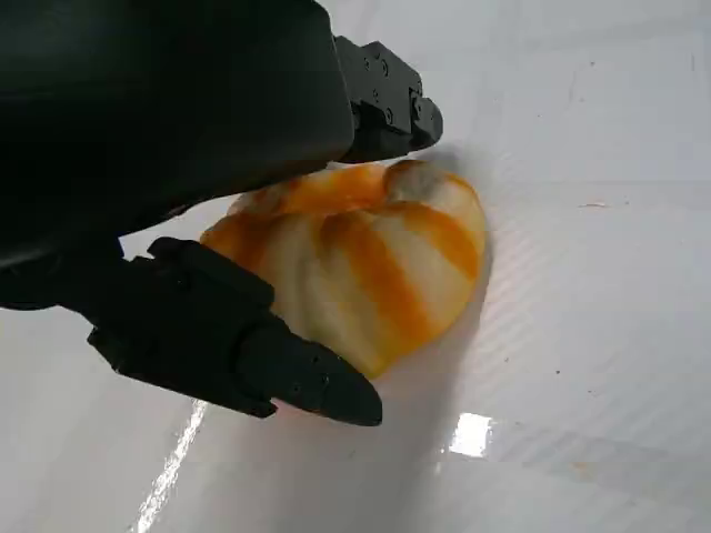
lens-to-orange-striped bread roll at (367, 268) distance: 0.136m
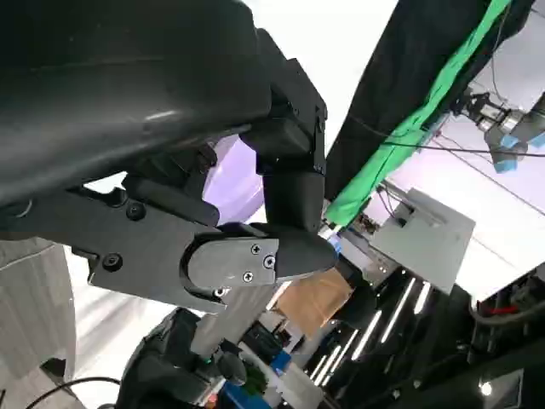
lens-to-plate at (234, 183) distance: 0.422m
